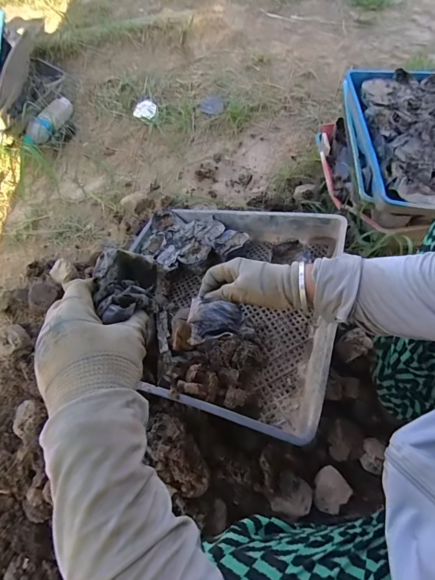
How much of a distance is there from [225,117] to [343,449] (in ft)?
3.385

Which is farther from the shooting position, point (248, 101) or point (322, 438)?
point (248, 101)

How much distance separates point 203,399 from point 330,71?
4.366ft

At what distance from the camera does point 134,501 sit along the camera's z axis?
193 mm

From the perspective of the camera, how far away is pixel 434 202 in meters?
0.696

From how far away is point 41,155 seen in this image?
3.599ft

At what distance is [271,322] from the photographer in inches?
23.93

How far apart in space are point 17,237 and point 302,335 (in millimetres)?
770

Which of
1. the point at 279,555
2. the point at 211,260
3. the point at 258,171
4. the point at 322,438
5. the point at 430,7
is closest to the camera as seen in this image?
the point at 279,555

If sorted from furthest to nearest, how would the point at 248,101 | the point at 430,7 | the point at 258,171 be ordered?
the point at 430,7
the point at 248,101
the point at 258,171

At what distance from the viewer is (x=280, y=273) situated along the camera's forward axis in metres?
0.433

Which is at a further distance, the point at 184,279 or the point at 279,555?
the point at 184,279

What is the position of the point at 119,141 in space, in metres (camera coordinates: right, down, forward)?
(-0.319, -0.483, 1.144)

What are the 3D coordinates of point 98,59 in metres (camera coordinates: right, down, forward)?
(-0.482, -0.931, 1.418)

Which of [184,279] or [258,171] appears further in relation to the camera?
[258,171]

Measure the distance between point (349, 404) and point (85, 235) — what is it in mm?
733

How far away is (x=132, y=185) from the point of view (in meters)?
1.023

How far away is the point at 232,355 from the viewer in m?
0.565

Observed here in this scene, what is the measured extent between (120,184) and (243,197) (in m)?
0.369

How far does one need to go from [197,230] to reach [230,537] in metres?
0.567

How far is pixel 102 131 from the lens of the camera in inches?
46.49

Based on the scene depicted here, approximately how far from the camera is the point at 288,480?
54.3 cm

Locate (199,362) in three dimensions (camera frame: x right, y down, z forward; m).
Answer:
(-0.029, 0.116, 0.564)
